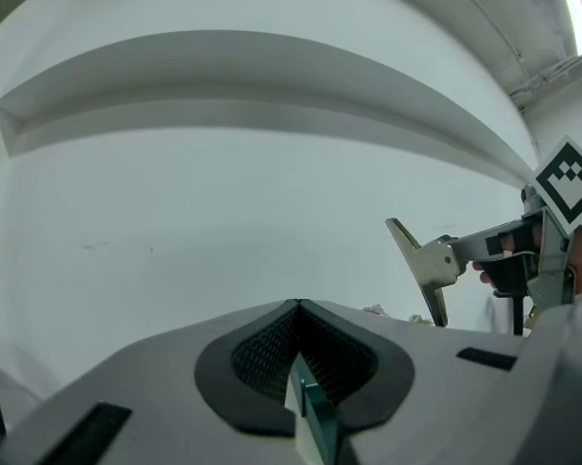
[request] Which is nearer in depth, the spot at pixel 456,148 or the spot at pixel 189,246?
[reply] the spot at pixel 189,246
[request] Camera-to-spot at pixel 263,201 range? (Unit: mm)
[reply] 391mm
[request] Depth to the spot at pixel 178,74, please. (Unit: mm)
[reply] 320mm
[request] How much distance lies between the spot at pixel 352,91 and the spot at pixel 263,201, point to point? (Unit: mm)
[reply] 436mm
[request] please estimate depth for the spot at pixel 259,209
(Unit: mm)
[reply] 388mm
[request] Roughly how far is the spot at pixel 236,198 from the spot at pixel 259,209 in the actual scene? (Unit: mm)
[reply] 55mm
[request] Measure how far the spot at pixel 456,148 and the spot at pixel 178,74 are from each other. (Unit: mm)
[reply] 1143mm
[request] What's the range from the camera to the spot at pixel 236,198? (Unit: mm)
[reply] 378mm
